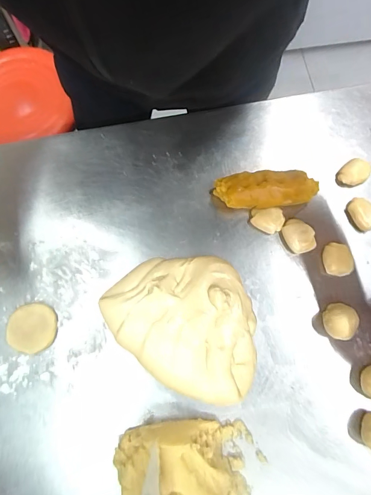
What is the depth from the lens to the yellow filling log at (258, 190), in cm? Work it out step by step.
Edge pixels: (211, 193), (319, 186)
Physical size across the view: about 15.4 cm
Size in the image = sqrt((319 - 211)^2 + (193 - 186)^2) = 108 px
Focal length: about 340 px
Distance from the camera = focal length * physical size / size in the image = 340 * 15.4 / 108 = 48.5 cm
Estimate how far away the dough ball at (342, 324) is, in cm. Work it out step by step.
Edge pixels: (321, 320), (359, 320)
Physical size across the view: about 4.9 cm
Size in the image = 359 - 321 = 38 px
Distance from the camera = focal length * physical size / size in the image = 340 * 4.9 / 38 = 43.8 cm
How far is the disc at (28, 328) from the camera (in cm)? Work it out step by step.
Edge pixels: (32, 302), (32, 354)
Physical size across the view: about 6.8 cm
Size in the image = 354 - 302 = 52 px
Distance from the camera = focal length * physical size / size in the image = 340 * 6.8 / 52 = 44.5 cm
